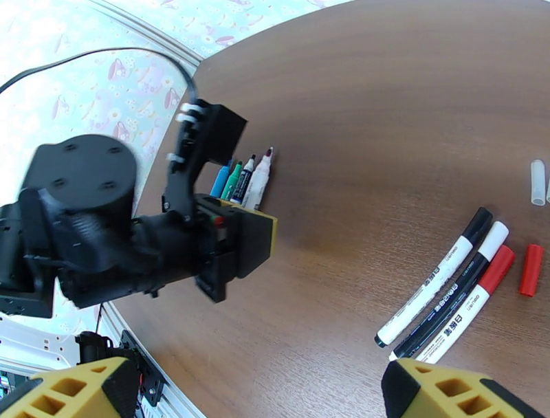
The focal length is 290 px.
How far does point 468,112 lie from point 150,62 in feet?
2.560

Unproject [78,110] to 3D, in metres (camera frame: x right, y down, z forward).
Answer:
(-0.480, -0.306, 0.560)

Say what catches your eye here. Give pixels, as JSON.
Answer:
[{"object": "loose stubby red plastic cap", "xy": [531, 269]}]

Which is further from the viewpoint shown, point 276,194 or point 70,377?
point 276,194

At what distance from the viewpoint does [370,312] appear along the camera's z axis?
240 mm

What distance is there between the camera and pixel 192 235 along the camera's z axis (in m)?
0.216

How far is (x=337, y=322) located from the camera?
0.258 m

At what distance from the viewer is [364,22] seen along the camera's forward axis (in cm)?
33.6

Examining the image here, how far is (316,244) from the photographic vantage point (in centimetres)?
29.9

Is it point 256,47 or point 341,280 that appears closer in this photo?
point 341,280

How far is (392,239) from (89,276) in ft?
0.813

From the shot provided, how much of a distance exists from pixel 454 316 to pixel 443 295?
23 millimetres

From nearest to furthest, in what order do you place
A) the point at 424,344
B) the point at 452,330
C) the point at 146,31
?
the point at 452,330
the point at 424,344
the point at 146,31

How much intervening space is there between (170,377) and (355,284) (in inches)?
13.18

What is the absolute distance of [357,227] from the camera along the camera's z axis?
0.272 m

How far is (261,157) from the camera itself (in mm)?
397

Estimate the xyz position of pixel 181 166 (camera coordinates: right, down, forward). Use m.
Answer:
(-0.066, -0.049, 0.211)

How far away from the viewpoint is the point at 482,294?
0.165 metres
